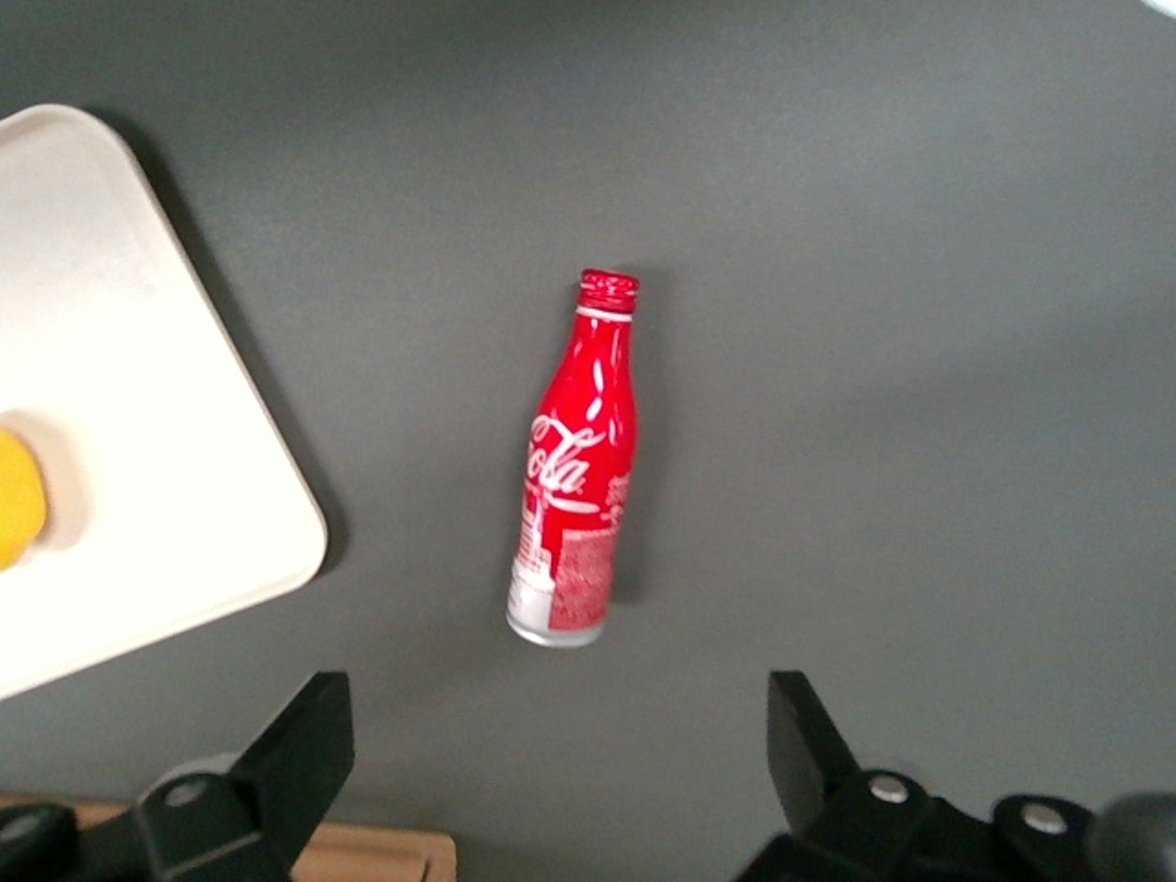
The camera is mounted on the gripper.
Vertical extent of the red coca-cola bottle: 2.1 inches.
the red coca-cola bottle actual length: 7.3 inches.
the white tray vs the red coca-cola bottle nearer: The red coca-cola bottle.
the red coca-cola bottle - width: 2.0 inches.
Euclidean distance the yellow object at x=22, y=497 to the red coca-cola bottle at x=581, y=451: 12.0 inches.
